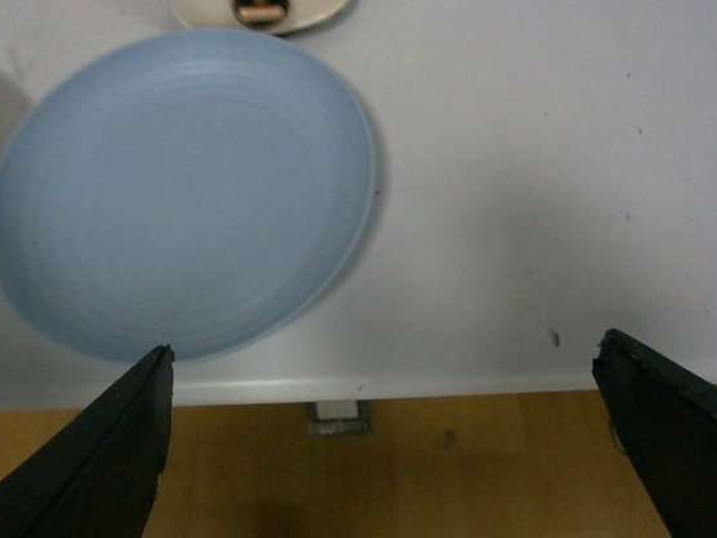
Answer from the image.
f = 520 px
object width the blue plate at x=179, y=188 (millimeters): 229
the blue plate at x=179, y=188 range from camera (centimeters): 32.5
